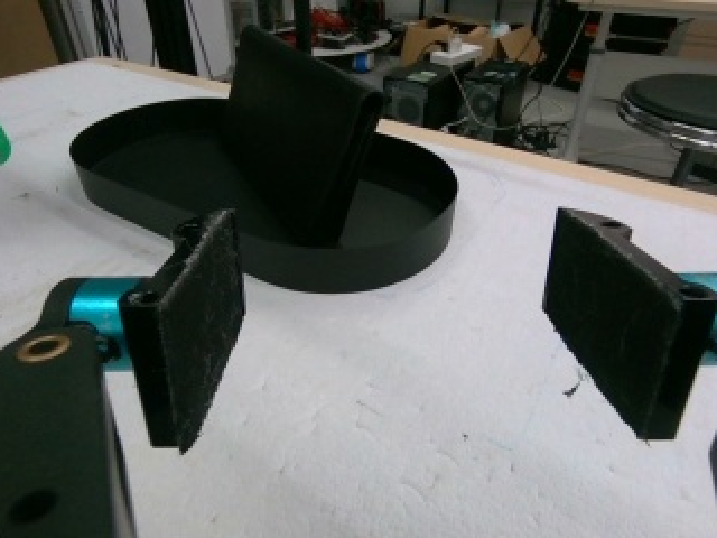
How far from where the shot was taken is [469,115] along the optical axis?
1.658 meters

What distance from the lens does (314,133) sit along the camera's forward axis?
0.953ft

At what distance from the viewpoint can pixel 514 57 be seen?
229.9 centimetres

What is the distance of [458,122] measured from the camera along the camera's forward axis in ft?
5.535

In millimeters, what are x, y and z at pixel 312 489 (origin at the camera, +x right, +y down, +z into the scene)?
(-17, 80, 177)

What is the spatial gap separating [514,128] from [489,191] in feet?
5.200

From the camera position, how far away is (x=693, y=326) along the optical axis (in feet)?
0.231

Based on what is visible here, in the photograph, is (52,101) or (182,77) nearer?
(52,101)

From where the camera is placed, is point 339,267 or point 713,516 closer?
point 713,516

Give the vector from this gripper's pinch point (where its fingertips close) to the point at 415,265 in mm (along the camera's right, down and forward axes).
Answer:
(24, -8, 161)

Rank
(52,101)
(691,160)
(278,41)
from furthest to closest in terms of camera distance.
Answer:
(691,160)
(52,101)
(278,41)

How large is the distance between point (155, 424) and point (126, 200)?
267mm

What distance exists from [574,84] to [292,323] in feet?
8.849

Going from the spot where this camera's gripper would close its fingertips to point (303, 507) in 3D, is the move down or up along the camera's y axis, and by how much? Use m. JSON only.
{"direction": "down", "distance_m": 0.078}

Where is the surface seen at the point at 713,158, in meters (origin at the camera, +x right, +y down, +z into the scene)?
(1.296, -0.405, 1.769)

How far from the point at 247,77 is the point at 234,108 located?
1.19 inches

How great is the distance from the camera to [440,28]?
2444mm

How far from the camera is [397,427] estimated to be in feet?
0.649

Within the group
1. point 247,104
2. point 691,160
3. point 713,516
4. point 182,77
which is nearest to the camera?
point 713,516

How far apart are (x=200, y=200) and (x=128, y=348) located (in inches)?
11.32

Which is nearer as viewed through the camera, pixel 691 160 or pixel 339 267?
pixel 339 267

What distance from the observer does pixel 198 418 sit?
87 millimetres

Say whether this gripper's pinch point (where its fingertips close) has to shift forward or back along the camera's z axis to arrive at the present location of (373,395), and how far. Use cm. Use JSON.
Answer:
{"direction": "forward", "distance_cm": 9.8}

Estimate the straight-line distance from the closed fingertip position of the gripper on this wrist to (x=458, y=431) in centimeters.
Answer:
10.8

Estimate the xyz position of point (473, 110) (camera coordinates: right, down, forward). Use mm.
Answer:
(392, -537, 1655)

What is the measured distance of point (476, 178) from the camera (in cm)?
37.6
